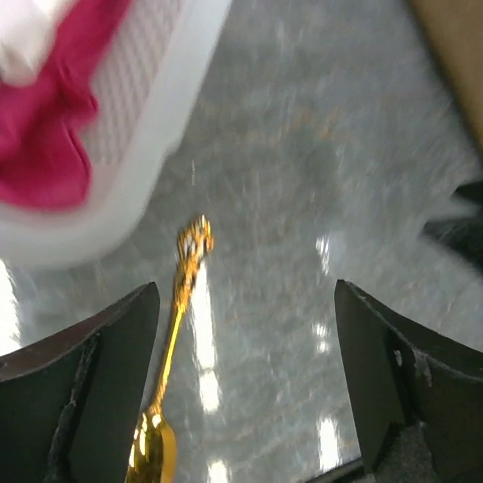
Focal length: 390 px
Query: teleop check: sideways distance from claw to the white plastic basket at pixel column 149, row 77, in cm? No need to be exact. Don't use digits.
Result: Left by six centimetres
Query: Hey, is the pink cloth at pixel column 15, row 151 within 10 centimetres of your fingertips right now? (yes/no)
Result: No
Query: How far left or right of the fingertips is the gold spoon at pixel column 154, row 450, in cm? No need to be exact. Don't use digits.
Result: Left by six centimetres
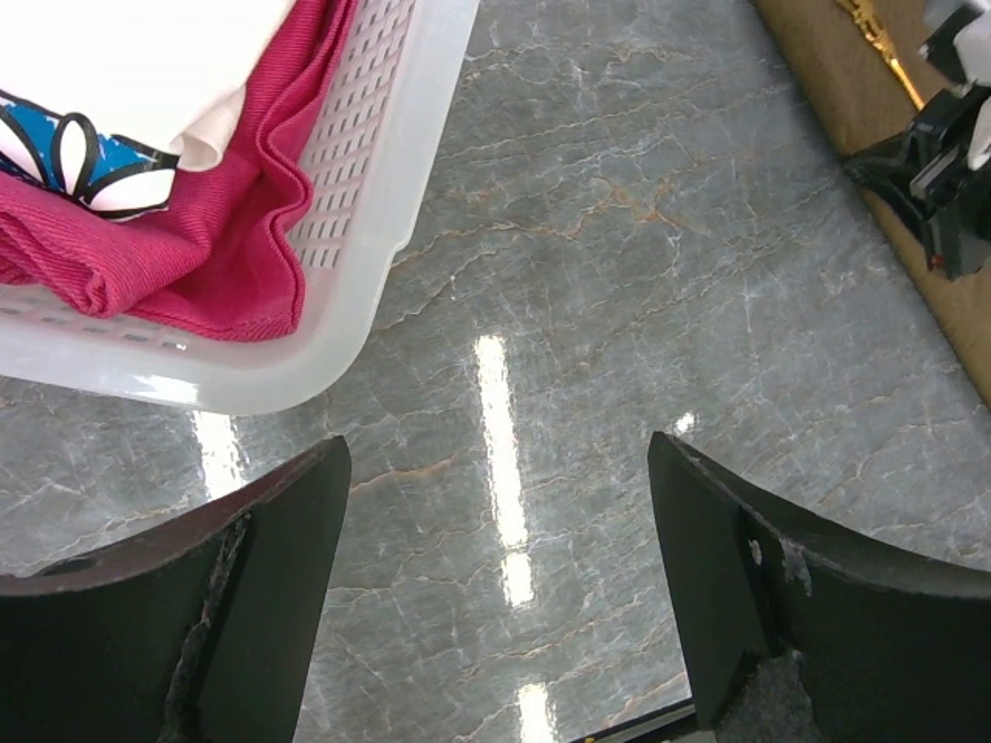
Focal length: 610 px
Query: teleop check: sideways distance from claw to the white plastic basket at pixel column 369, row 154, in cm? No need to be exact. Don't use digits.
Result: Left by four centimetres
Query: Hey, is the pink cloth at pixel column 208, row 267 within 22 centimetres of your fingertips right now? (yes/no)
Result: Yes
